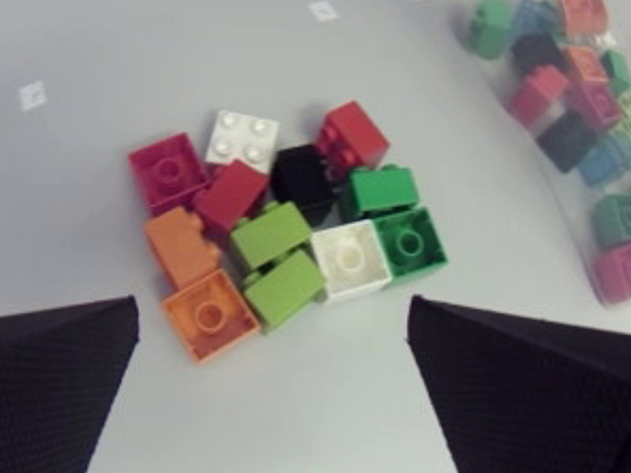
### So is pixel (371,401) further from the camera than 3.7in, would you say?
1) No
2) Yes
2

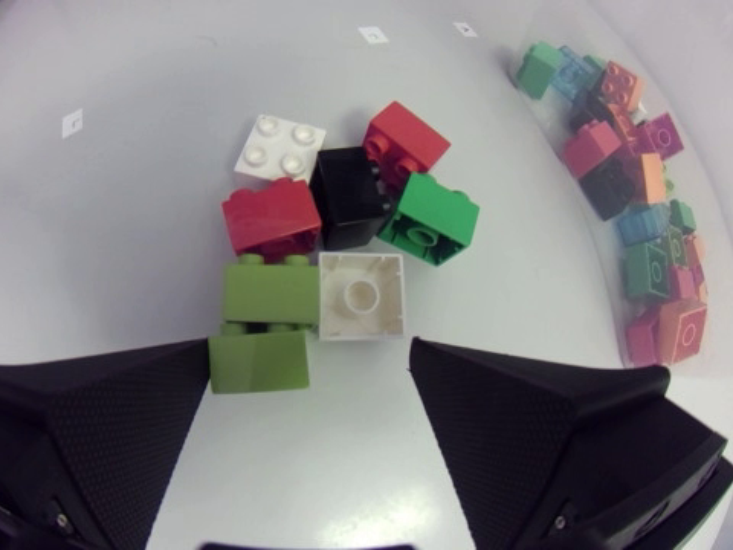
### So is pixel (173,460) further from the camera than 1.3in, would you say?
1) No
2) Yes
2

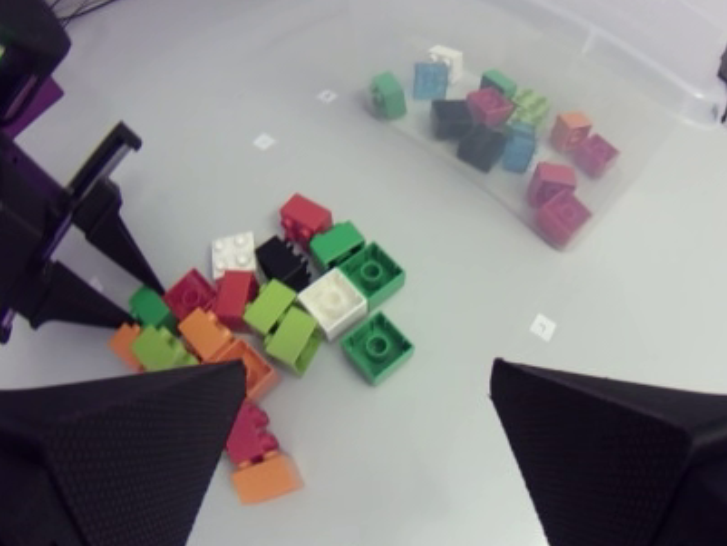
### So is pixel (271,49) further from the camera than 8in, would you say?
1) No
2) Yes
2

